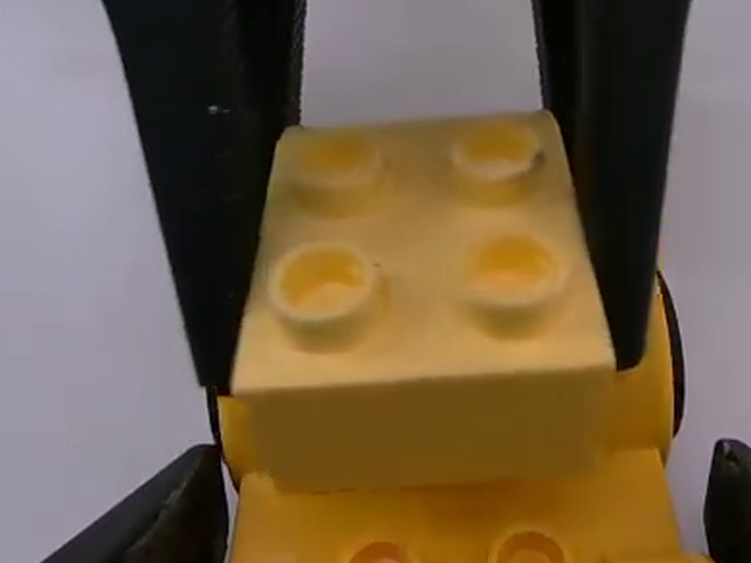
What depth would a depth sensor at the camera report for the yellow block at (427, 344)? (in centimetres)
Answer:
7.0 cm
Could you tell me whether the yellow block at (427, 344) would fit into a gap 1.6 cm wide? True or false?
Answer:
False
